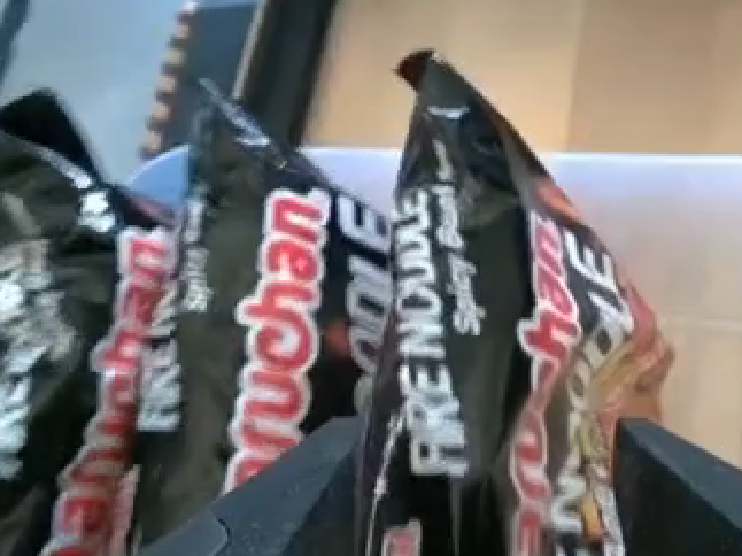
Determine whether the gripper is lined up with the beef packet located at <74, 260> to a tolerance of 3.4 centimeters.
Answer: no
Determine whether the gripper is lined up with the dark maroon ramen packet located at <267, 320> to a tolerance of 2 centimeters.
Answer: no
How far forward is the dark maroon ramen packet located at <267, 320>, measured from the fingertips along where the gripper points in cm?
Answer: ~3 centimeters
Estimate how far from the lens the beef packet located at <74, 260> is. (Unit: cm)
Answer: ~15 centimeters
